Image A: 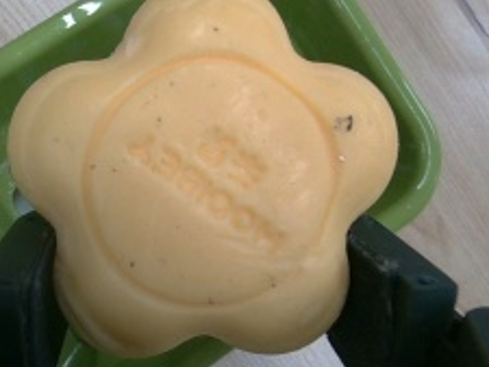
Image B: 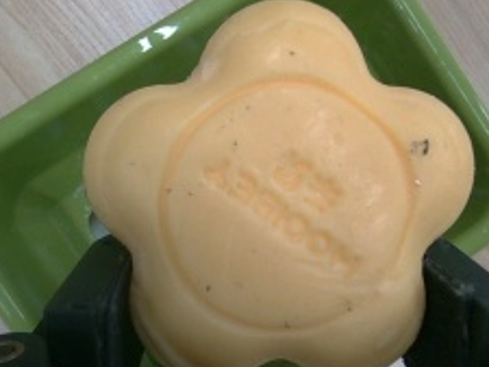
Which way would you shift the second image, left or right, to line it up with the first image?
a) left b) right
a) left
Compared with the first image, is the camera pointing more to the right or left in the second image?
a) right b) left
b) left
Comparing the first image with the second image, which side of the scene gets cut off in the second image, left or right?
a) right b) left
a) right
